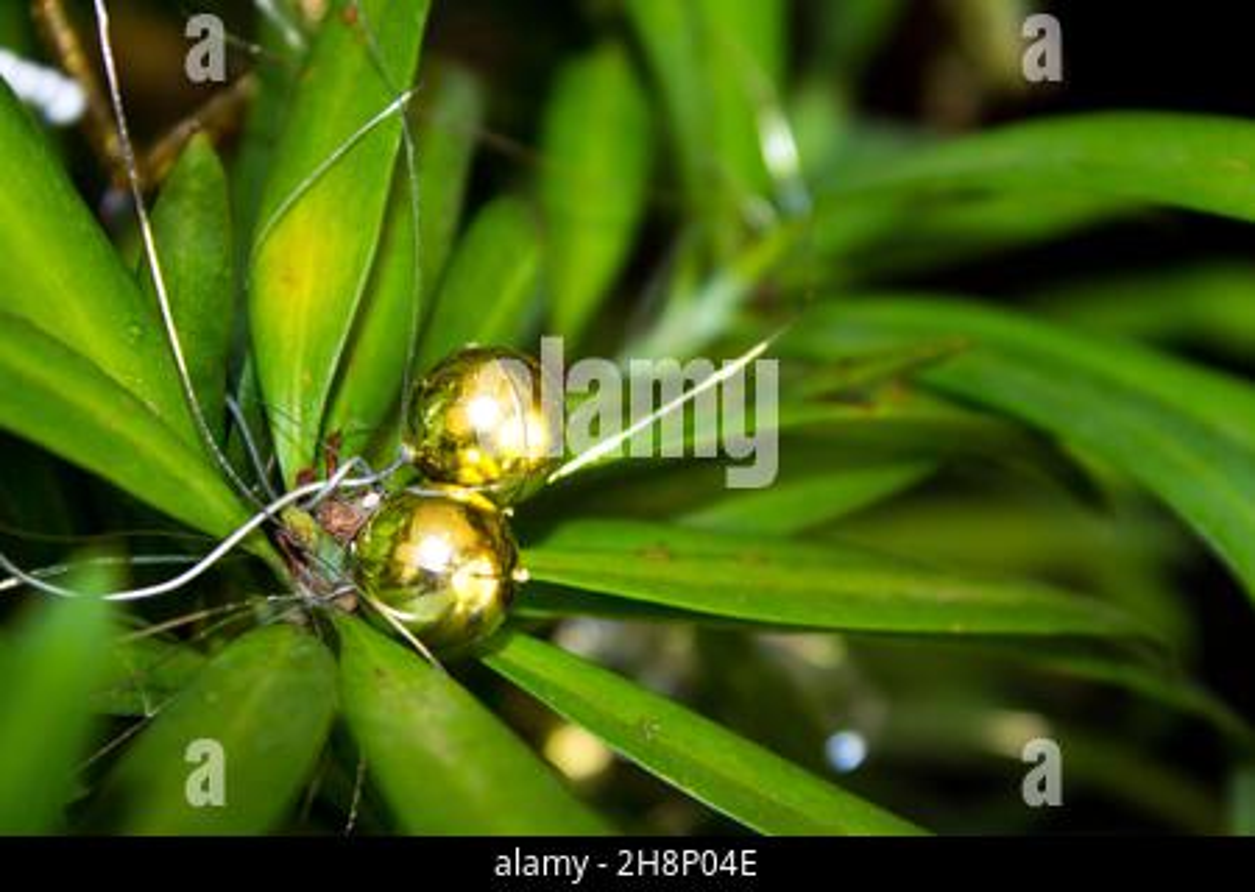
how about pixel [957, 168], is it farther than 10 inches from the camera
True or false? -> true
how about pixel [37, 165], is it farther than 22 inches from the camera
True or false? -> false
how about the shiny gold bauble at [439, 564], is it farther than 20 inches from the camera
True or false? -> false
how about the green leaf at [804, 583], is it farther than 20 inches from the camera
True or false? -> false
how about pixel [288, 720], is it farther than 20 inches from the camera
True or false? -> false
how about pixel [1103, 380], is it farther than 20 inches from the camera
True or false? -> false
